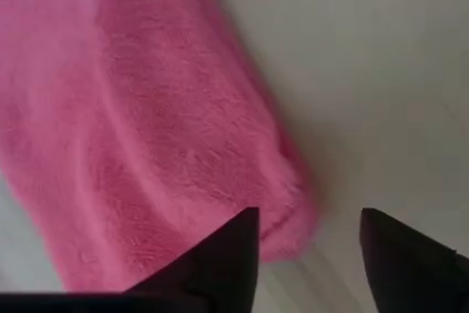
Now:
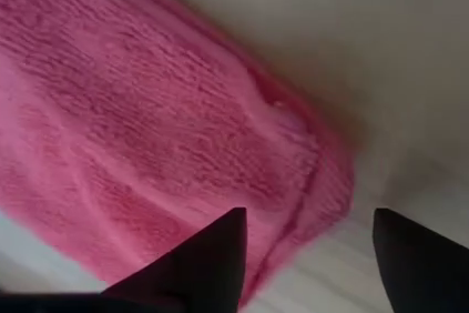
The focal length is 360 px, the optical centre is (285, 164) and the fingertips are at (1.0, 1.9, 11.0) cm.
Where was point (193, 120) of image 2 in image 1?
[214, 140]
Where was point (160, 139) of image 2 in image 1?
[181, 142]
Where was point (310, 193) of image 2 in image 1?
[281, 228]
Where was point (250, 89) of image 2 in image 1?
[270, 138]
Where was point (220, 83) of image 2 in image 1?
[249, 125]
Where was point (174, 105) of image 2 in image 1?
[206, 124]
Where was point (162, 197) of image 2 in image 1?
[159, 186]
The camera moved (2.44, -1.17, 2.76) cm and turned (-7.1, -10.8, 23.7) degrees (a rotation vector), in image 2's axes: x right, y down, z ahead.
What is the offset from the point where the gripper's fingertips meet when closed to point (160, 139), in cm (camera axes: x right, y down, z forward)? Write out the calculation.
Match in image 1: (181, 142)
Lens distortion: small
Without the rotation = (181, 142) rotated by (7.1, 10.8, -23.7) degrees = (240, 129)
Disparity in x = 240 - 160 = 80 px
Pixels from centre = 240 - 285 = -45 px
Depth = (focal length * move right - pixels from centre * move ahead) / disparity = (360 * 2.44 - (-45) * 2.76) / 80 = (878.4 - (-124.2)) / 80 = 1002.6 / 80 = 12.5 cm
Right of the camera = (x - centre x) * depth / focal length = (160 - 285) * 12.5 / 360 = -4.3 cm
Down from the camera = (y - centre y) * depth / focal length = (139 - 164) * 12.5 / 360 = -0.9 cm
Offset = (right, down, depth) - fingertips = (-4.3, -0.9, 12.5) - (1.0, 1.9, 11.0) = (-5.3, -2.8, 1.5) cm
Would the fingertips close on that exact spot? no
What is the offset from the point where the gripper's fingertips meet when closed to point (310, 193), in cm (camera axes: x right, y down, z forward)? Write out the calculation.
Match in image 1: (281, 228)
Lens distortion: small
Without the rotation = (281, 228) rotated by (7.1, 10.8, -23.7) degrees = (365, 167)
Disparity in x = 365 - 310 = 55 px
Pixels from centre = 365 - 285 = 80 px
Depth = (focal length * move right - pixels from centre * move ahead) / disparity = (360 * 2.44 - 80 * 2.76) / 55 = (878.4 - 220.8) / 55 = 657.6 / 55 = 12.0 cm
Right of the camera = (x - centre x) * depth / focal length = (310 - 285) * 12.0 / 360 = 0.8 cm
Down from the camera = (y - centre y) * depth / focal length = (193 - 164) * 12.0 / 360 = 1.0 cm
Offset = (right, down, depth) - fingertips = (0.8, 1.0, 12.0) - (1.0, 1.9, 11.0) = (-0.2, -0.9, 1.0) cm
Would the fingertips close on that exact spot? maybe
